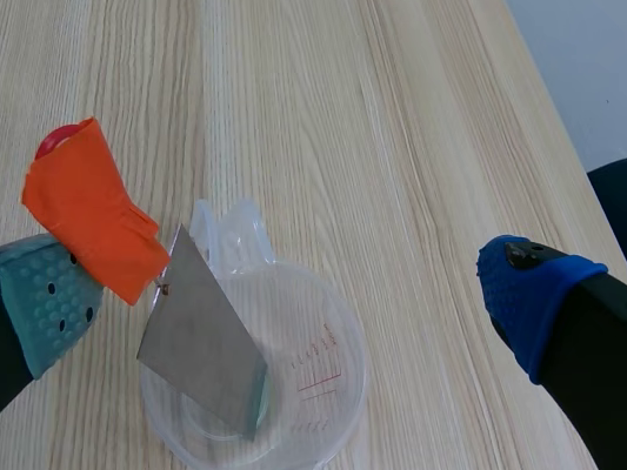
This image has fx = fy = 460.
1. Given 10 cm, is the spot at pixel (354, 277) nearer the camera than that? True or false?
false
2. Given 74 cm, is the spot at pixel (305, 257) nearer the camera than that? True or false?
true
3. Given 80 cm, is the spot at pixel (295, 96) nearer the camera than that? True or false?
true
